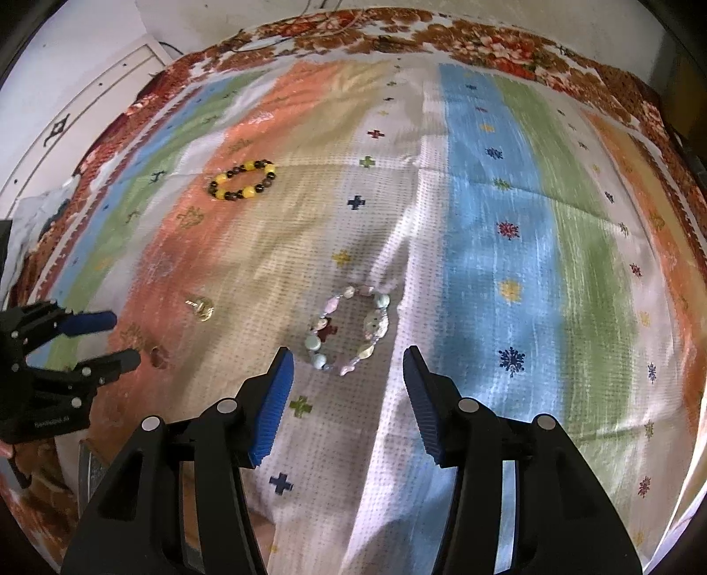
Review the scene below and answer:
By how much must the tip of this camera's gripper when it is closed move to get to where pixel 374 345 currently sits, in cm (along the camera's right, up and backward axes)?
(1.3, -0.1, -5.3)

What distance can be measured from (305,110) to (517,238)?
336 millimetres

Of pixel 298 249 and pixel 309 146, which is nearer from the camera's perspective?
pixel 298 249

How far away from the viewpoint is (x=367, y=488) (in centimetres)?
13.3

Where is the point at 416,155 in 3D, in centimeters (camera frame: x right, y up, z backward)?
(6.8, 14.3, -25.9)

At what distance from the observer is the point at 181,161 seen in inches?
12.92

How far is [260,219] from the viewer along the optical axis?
0.248 meters

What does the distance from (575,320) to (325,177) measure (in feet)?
0.891

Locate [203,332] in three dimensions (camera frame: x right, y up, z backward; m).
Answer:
(-0.124, -0.036, -0.201)

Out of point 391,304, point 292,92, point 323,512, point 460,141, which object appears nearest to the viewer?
point 323,512

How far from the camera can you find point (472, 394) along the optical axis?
16.1 centimetres

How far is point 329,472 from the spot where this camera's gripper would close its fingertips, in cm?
8.0

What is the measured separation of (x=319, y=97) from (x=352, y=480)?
18.97 inches

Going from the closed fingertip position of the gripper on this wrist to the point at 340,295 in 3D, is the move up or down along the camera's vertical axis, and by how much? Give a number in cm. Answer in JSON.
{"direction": "up", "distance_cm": 3.3}

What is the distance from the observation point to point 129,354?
138 millimetres

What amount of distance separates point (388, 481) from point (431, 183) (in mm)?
251

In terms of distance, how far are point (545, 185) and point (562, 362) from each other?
197 mm

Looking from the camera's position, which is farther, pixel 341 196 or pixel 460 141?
pixel 460 141

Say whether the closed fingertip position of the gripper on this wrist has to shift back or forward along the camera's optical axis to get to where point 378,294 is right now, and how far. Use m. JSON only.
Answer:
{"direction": "forward", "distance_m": 0.069}

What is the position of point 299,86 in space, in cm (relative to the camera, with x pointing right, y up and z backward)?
(-9.6, 37.1, -38.6)

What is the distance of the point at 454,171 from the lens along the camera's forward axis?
24.6 centimetres

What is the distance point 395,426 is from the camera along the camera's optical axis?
0.510 feet

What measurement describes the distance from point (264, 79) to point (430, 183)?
47.2cm

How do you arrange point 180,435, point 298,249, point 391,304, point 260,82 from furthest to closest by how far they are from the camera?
1. point 260,82
2. point 298,249
3. point 391,304
4. point 180,435

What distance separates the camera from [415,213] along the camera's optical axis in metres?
0.227

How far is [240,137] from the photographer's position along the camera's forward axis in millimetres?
329

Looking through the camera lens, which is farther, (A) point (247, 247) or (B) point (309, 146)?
(B) point (309, 146)
